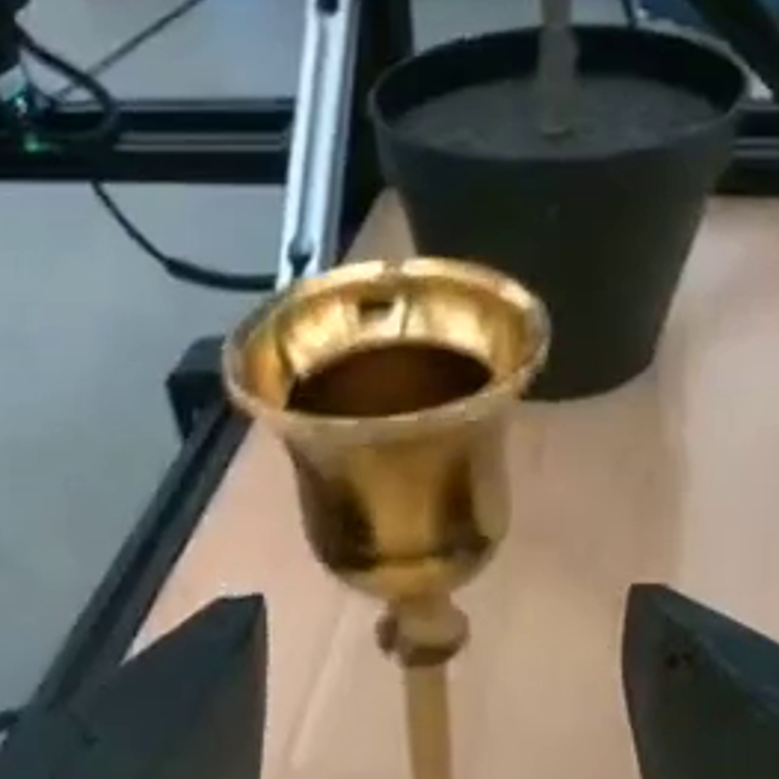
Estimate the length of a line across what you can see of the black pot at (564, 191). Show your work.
Actual span ≈ 10.5 cm
Opposite edges: (377, 129), (689, 249)
Span in the image = √((689 - 377)² + (249 - 129)²) = 334 px
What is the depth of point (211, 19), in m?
3.52
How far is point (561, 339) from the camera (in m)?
0.32
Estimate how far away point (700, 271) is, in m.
0.40
